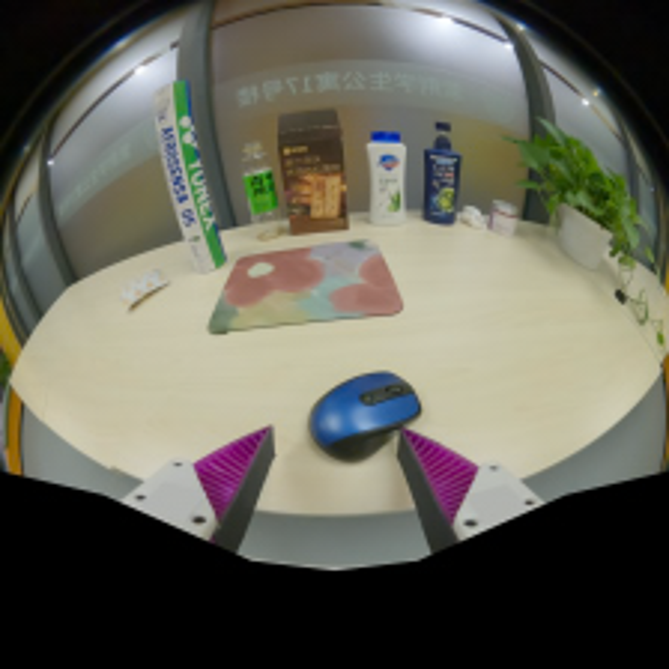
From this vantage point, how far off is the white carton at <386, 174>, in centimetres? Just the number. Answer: 42.7
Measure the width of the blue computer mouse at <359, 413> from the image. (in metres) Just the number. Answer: 0.056
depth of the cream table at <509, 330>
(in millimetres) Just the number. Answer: 272
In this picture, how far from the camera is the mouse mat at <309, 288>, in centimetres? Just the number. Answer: 35.8
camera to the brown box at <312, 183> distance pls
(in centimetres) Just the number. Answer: 42.9
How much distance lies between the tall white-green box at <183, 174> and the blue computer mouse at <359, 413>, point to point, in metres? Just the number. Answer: 0.422
